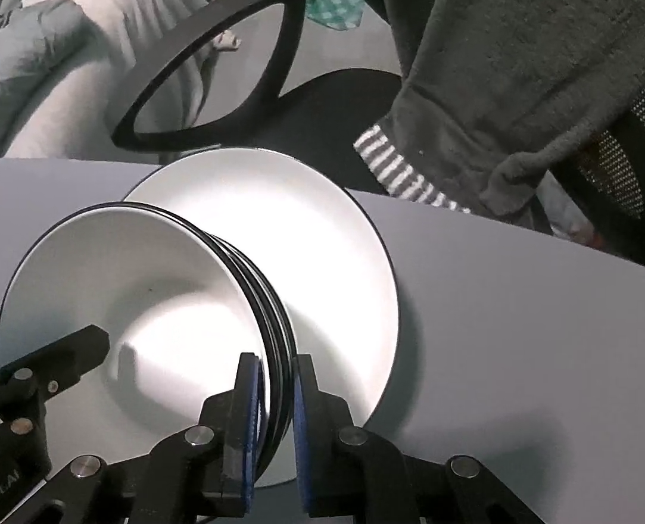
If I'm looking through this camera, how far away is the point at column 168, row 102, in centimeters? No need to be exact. Approximately 89cm
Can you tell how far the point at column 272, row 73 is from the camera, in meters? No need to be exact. Approximately 0.45m
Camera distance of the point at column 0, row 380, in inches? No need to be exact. Approximately 3in
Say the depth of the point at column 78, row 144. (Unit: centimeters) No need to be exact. Approximately 63cm
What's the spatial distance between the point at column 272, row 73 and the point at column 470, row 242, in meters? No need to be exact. Approximately 0.38m
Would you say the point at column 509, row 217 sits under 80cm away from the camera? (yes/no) Yes
